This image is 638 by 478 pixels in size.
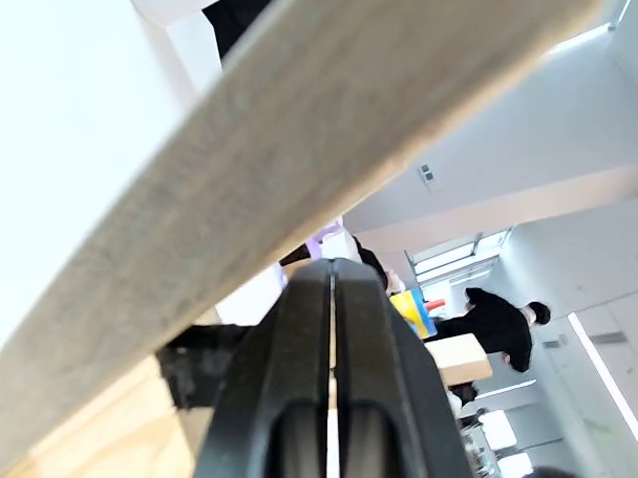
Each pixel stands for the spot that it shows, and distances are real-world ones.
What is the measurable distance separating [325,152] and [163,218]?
0.034 meters

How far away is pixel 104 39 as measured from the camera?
0.307 metres

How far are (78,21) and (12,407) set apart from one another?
12.63 inches

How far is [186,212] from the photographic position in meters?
0.062

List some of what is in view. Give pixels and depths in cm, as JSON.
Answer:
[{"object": "wooden bar", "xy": [298, 138], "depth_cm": 5.5}]

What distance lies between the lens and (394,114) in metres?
0.055

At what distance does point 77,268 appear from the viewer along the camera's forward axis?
70 millimetres

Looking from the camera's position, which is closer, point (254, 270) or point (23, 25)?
point (254, 270)

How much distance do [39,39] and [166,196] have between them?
0.281 metres

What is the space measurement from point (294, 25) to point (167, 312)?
0.207 ft

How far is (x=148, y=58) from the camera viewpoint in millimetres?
366

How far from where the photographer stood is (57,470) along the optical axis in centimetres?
14.8

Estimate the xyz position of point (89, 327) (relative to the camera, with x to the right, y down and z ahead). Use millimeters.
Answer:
(-55, 21, 76)

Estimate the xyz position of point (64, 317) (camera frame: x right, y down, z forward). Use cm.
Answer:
(-6.0, 1.9, 7.5)

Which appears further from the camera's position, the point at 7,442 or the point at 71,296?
the point at 7,442

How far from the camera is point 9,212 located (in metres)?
0.176

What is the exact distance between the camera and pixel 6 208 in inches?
6.90

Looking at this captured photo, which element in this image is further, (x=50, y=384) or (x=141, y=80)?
(x=141, y=80)
